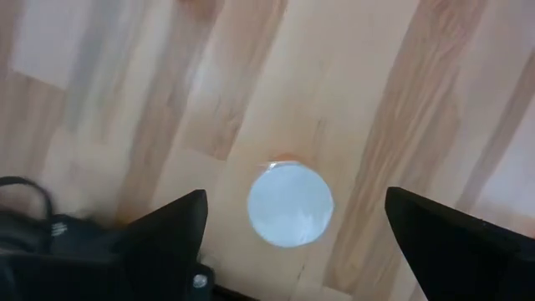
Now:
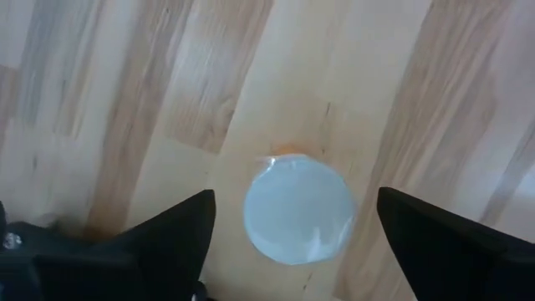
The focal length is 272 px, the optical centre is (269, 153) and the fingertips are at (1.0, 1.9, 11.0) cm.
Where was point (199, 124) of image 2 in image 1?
[211, 136]
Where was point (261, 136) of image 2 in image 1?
[262, 146]
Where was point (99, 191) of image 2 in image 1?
[126, 189]
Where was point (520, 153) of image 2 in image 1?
[482, 162]
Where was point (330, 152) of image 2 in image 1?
[319, 160]
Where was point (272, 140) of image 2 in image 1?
[272, 149]
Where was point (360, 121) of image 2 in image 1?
[345, 135]
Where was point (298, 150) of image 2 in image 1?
[292, 157]
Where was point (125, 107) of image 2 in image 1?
[151, 120]
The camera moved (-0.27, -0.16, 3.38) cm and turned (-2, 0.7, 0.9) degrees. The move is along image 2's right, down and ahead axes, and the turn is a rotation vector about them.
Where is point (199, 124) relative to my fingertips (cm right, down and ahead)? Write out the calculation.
Match in image 1: (211, 136)
Lens distortion: small
With the camera's turn undone = (211, 136) rotated by (2, -0.7, -0.9) degrees = (207, 127)
Shift in x = 207 - 199 = 8 px, too small to triangulate
Depth by eye ≈ 17.1 cm
Right of the camera = (x - centre x) * depth / focal length = (199 - 269) * 17.1 / 272 = -4.4 cm
Down from the camera = (y - centre y) * depth / focal length = (124 - 153) * 17.1 / 272 = -1.8 cm
Offset = (right, down, depth) - fingertips = (-4.4, -1.8, 17.1) - (1.0, 1.9, 11.0) = (-5.4, -3.7, 6.1) cm
Would closing now pinch that exact spot? no
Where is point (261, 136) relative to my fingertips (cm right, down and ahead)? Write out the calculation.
Match in image 1: (262, 146)
Lens distortion: small
With the camera's turn undone = (262, 146) rotated by (2, -0.7, -0.9) degrees = (258, 137)
Shift in x = 258 - 261 = -3 px, too small to triangulate
Depth by eye ≈ 17.1 cm
Right of the camera = (x - centre x) * depth / focal length = (261 - 269) * 17.1 / 272 = -0.5 cm
Down from the camera = (y - centre y) * depth / focal length = (136 - 153) * 17.1 / 272 = -1.1 cm
Offset = (right, down, depth) - fingertips = (-0.5, -1.1, 17.1) - (1.0, 1.9, 11.0) = (-1.5, -3.0, 6.1) cm
Would closing now pinch that exact spot? no
